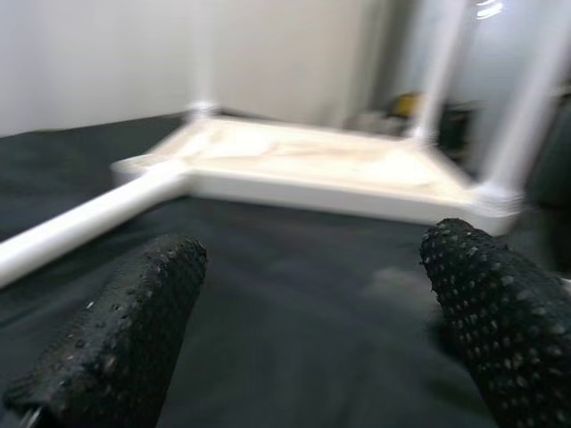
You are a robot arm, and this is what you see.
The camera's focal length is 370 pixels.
Operator: Which is farther away in this picture, point <170, 246> or point <38, 245>?
Robot: point <38, 245>
Operator: Find the real distance, not the image one, between point <64, 262> and point <84, 217>. (in cm)
Robot: 4.4 cm
Operator: Measure how much further back point <405, 155> is relative to point <84, 217>. (in cm)
Robot: 27.1 cm
Operator: Could you estimate how far point <449, 307> is from the camera (cm)?
Robot: 8.7 cm
Operator: Distance of point <64, 262> from the lens (cm)?
Robot: 31.3 cm
Operator: Please tell me the depth of point <517, 129> as seen from the camera. (in cm)
Robot: 40.6 cm
Operator: Estimate, in the real 3D scene, the distance from point <517, 129> to point <38, 245>. (in cm)
Robot: 49.0 cm
